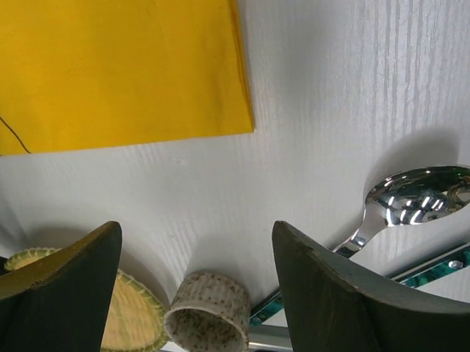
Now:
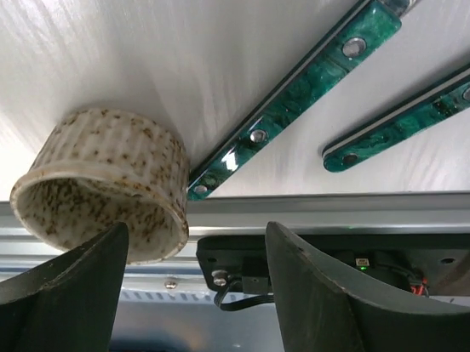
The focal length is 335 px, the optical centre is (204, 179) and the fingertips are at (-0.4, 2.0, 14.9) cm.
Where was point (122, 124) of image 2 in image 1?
[221, 283]
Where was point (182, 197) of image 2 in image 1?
[247, 324]
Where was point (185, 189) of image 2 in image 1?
[248, 319]
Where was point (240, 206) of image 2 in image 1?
[280, 332]
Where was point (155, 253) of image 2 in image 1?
out of view
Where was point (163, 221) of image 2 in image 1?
[234, 335]
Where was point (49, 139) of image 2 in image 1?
[184, 285]
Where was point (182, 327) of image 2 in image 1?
out of view
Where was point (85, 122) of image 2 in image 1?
[204, 280]
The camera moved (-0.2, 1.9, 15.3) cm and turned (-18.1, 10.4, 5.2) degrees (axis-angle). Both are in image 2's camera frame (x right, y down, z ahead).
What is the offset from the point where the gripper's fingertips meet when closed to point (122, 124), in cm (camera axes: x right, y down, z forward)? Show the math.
Match in image 1: (221, 283)
Lens distortion: small
Without the rotation = (221, 283) rotated by (18.1, -10.4, -5.2) degrees = (164, 175)
Parallax in y = 175 − 124 = 51 px
Pixels from centre = 175 − 179 = -4 px
Depth = (focal length × move down − pixels from centre × move ahead) ÷ parallax = (335 × 1.9 − (-4) × 15.3) ÷ 51 = (636.5 − (-61.2)) ÷ 51 = 697.7 ÷ 51 = 13.7 cm
Right of the camera = (x − centre x) × depth ÷ focal length = (122 − 204) × 13.7 ÷ 335 = -3.4 cm
Down from the camera = (y − centre y) × depth ÷ focal length = (124 − 179) × 13.7 ÷ 335 = -2.2 cm
From the fingertips = (right, down, depth) − fingertips = (-3.4, -2.2, 13.7) − (-0.4, 2.0, 14.9) = (-3.0, -4.2, -1.2) cm
Would the fingertips close on that exact spot? no
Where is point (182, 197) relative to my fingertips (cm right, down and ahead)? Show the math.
Match in image 1: (247, 324)
Lens distortion: small, but there's too little parallax to triangulate reliably
Depth by eye ≈ 13.8 cm
Right of the camera = (x − centre x) × depth ÷ focal length = (182 − 204) × 13.8 ÷ 335 = -0.9 cm
Down from the camera = (y − centre y) × depth ÷ focal length = (197 − 179) × 13.8 ÷ 335 = 0.7 cm
From the fingertips = (right, down, depth) − fingertips = (-0.9, 0.7, 13.8) − (-0.4, 2.0, 14.9) = (-0.5, -1.3, -1.1) cm
Would the fingertips close on that exact spot? maybe
